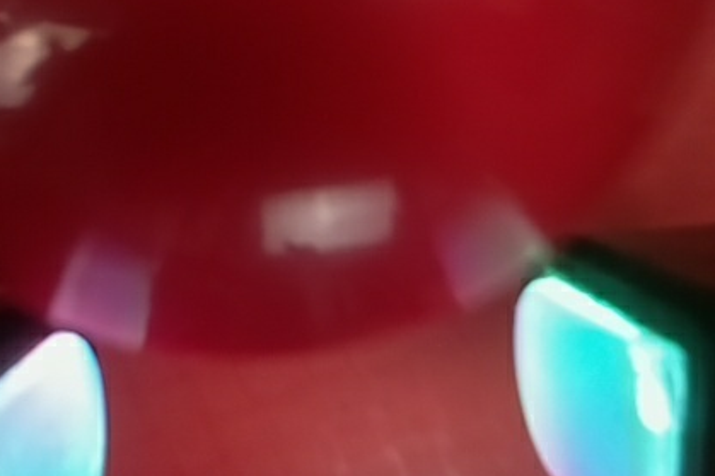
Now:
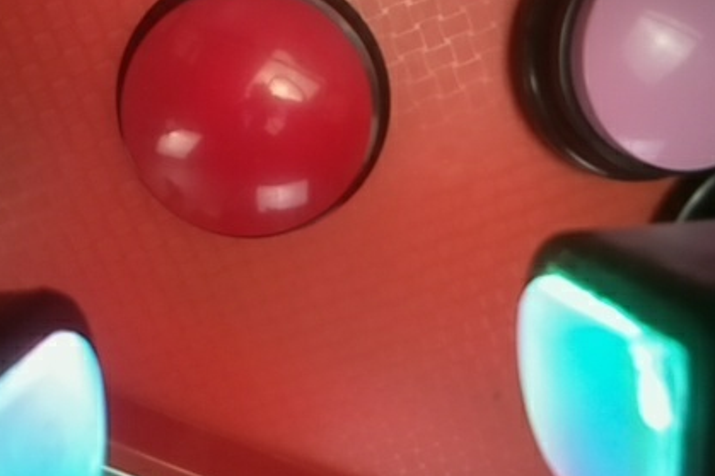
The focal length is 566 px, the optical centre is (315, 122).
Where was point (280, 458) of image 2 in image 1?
out of view
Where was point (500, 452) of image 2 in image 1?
out of view
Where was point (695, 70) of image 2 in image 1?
out of view
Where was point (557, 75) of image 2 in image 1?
out of view
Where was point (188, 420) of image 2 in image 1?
out of view
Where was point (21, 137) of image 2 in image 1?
out of view
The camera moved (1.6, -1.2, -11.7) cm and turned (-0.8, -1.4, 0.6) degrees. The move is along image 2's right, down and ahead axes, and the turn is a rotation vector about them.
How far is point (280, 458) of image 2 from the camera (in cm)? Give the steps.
Same point in image 1: out of view, so can't triangulate
Depth by eye ≈ 21.1 cm
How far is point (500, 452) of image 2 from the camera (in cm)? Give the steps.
Same point in image 1: out of view, so can't triangulate
Depth by eye ≈ 21.3 cm
